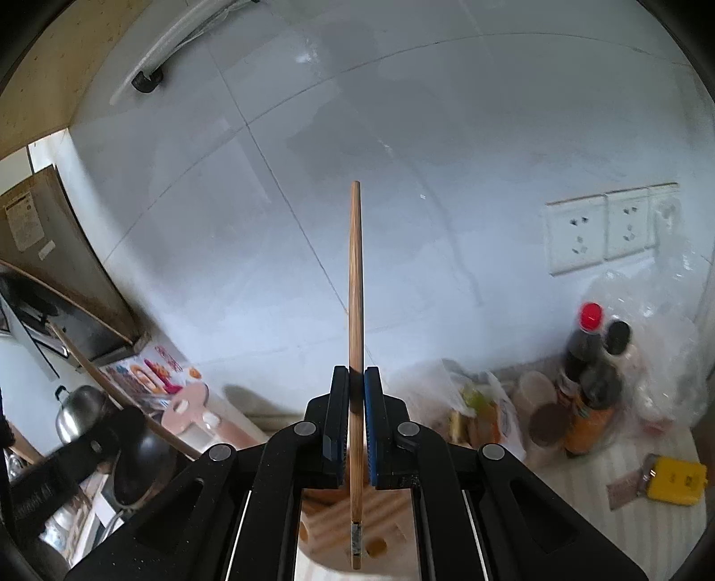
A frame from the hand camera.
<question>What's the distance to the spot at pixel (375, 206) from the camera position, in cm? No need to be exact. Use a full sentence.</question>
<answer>From where the picture was taken, the spot at pixel (375, 206) is about 25 centimetres away.</answer>
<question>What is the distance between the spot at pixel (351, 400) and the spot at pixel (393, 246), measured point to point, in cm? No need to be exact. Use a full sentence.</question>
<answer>Going straight from the spot at pixel (351, 400) to the spot at pixel (393, 246) covers 19 centimetres.</answer>
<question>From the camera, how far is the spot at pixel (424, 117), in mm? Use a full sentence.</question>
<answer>The spot at pixel (424, 117) has a depth from the camera of 186 millimetres.</answer>
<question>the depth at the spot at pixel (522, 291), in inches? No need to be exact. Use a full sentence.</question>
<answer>The range from the camera to the spot at pixel (522, 291) is 11 inches.</answer>
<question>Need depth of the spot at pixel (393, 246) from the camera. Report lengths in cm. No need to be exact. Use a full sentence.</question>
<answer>Measured from the camera, the spot at pixel (393, 246) is 27 centimetres away.</answer>
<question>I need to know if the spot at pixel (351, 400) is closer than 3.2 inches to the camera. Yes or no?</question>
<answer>No</answer>
